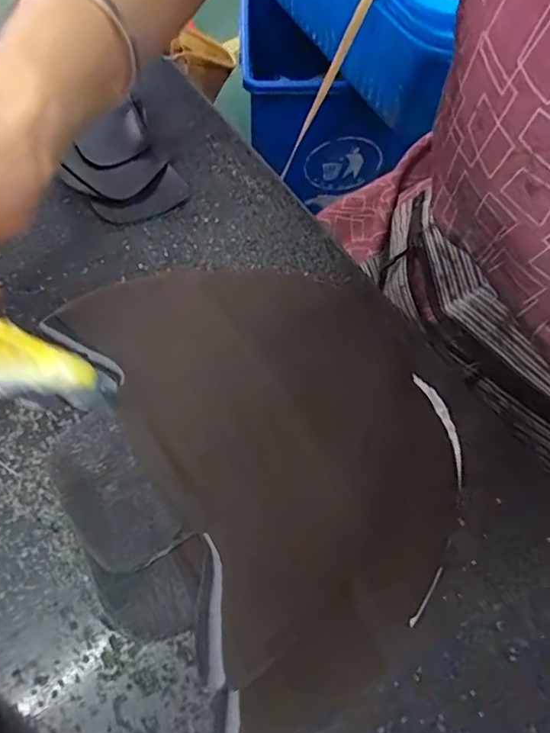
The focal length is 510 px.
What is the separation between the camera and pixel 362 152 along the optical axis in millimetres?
927

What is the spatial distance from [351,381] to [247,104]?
675 mm

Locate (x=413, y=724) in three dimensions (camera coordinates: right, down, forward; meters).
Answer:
(0.055, 0.146, 0.218)

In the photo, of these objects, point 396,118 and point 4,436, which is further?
point 396,118

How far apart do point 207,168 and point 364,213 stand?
0.588 feet

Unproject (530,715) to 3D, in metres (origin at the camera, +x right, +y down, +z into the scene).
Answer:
(0.103, 0.142, 0.224)

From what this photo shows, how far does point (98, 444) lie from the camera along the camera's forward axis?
0.244 m

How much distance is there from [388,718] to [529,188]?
22.5cm

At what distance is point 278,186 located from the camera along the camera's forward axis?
0.320 meters

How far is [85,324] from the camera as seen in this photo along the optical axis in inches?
10.66

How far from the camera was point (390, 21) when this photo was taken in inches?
22.81

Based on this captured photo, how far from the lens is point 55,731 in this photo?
0.666ft

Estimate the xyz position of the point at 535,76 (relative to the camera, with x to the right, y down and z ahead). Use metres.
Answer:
(0.092, -0.104, 0.195)

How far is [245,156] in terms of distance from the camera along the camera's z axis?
13.02 inches

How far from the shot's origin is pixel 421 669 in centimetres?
22.7

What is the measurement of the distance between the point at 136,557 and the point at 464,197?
228mm

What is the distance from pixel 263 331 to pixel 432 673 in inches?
6.84

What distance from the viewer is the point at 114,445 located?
24.4 cm

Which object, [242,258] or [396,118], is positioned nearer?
[242,258]

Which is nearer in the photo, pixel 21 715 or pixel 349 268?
pixel 21 715

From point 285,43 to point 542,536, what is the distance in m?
1.031

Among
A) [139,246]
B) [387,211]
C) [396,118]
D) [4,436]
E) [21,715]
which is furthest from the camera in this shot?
[396,118]

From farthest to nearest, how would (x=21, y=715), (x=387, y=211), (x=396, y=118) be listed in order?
(x=396, y=118), (x=387, y=211), (x=21, y=715)
